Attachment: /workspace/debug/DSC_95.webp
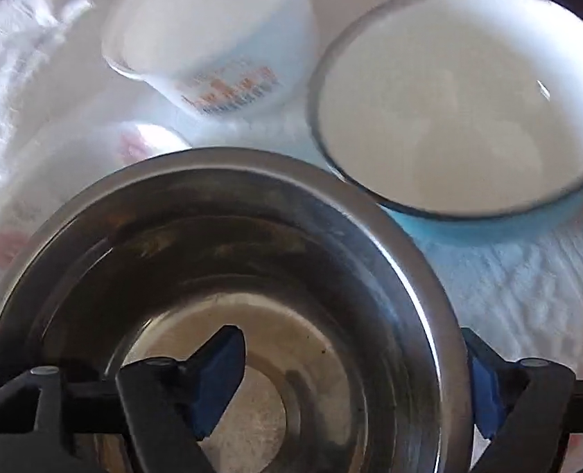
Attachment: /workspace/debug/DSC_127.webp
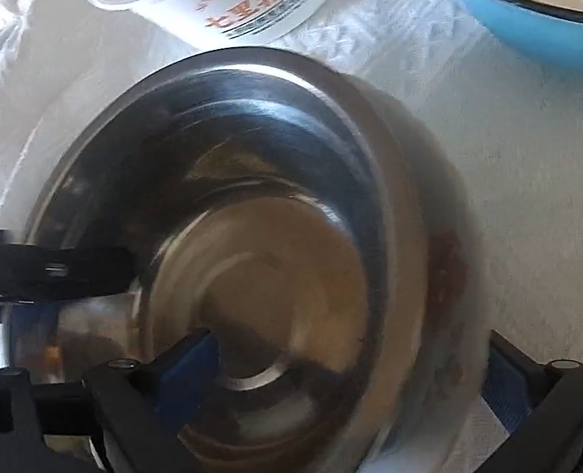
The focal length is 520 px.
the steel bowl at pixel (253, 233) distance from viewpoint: 6.3 in
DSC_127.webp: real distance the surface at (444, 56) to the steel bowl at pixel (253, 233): 4.5 in
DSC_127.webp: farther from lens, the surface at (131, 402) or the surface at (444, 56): the surface at (444, 56)
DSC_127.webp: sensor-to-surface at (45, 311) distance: 6.0 in
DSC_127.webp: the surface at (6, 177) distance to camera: 11.7 in
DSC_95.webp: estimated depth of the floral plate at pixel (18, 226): 13.0 in
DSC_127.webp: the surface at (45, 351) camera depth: 5.9 in
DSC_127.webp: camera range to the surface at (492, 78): 7.4 in
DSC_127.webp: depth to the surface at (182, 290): 6.6 in
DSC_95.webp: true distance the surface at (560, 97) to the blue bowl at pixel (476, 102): 1.9 in
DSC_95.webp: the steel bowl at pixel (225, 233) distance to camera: 6.3 in
